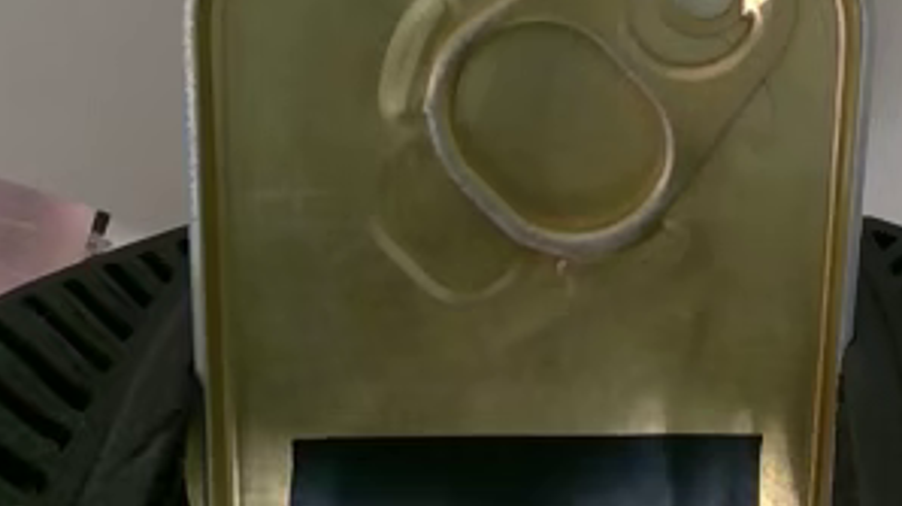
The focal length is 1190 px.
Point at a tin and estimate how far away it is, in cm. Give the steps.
Location: (528, 68)
Opposite edges: (201, 351), (836, 351)
Size in pixels = 836 - 201 = 635 px
True size ≈ 5.5 cm
Depth = focal length * true size / size in pixels = 1190 * 5.5 / 635 = 10.3 cm
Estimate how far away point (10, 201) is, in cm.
13.3
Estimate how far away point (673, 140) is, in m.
0.100
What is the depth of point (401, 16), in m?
0.097
